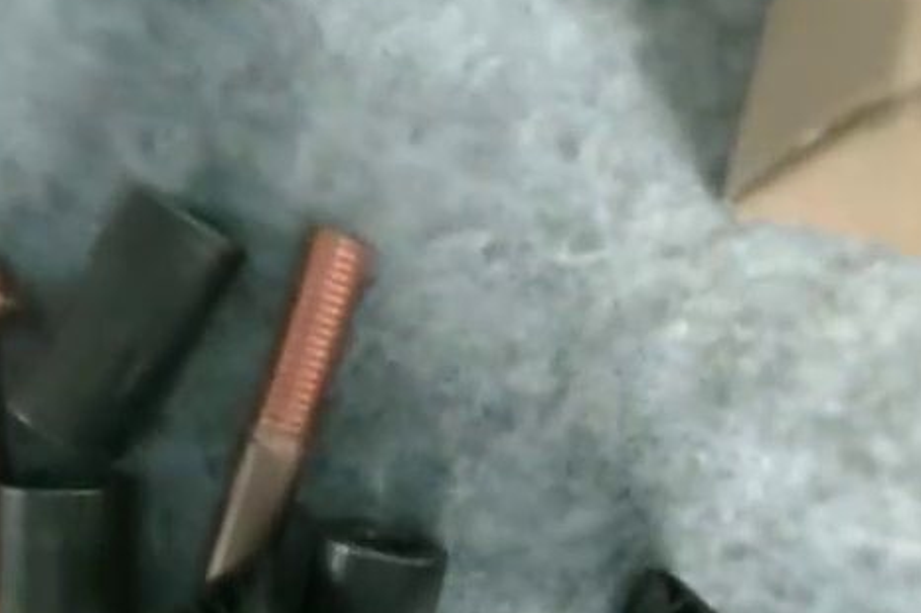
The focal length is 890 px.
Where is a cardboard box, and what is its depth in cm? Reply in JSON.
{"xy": [852, 127], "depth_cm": 7.0}
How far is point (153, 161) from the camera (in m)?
0.118
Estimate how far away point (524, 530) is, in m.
0.115
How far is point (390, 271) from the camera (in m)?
0.115
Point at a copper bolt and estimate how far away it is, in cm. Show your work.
Pixel: (334, 275)
Edge pixels: (237, 567), (346, 235)
Apparent size = √((346 - 237)² + (567 - 235)²) = 349 px
True size ≈ 4.4 cm
Depth = focal length × true size / apparent size = 890 × 4.4 / 349 = 11.2 cm
